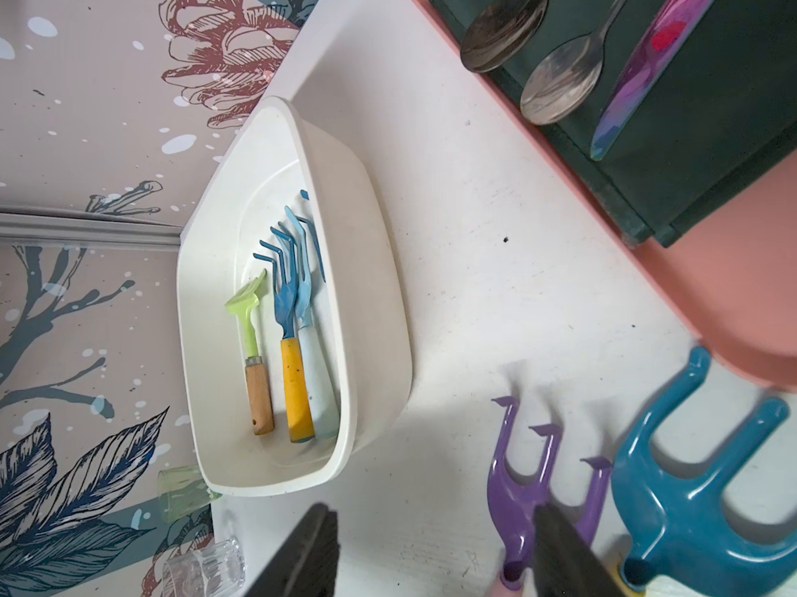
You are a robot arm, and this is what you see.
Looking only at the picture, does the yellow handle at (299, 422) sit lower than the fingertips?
No.
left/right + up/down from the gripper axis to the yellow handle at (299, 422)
Shift 134 mm left and 201 mm down.
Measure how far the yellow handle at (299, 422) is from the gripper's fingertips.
I estimate 345 mm.
